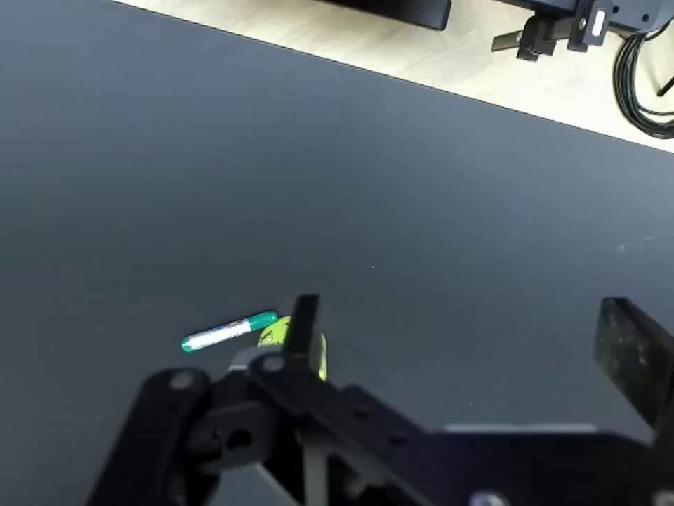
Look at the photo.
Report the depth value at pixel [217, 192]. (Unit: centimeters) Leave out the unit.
58.7
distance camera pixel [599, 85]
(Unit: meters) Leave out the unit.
1.347
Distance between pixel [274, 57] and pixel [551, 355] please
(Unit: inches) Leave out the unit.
19.7
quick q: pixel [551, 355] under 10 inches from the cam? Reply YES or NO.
NO
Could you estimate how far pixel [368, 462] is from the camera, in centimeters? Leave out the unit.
8.1
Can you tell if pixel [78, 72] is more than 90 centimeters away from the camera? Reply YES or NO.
NO
